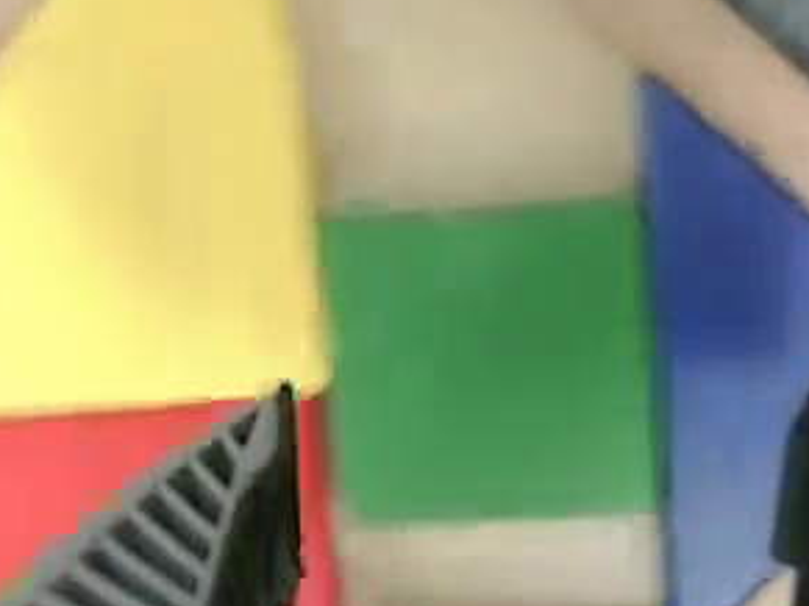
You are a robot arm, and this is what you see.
Which way could the yellow triangle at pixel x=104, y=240 slide in the image and risk hitting the green square, left or right?
right
Which half of the photo should I crop off to keep the yellow triangle, left or right?
right
